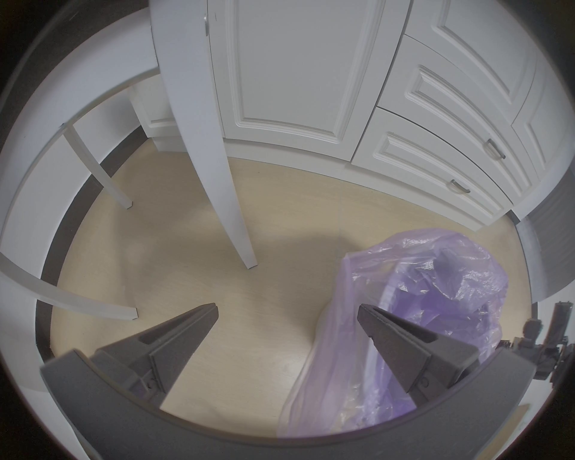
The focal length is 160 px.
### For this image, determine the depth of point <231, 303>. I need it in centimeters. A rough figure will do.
30

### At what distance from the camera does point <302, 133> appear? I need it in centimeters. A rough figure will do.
39

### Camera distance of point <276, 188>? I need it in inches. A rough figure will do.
18

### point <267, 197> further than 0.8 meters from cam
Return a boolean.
false

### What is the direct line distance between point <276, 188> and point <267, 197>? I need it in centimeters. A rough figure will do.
5

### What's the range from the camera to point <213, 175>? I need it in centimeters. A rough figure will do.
11

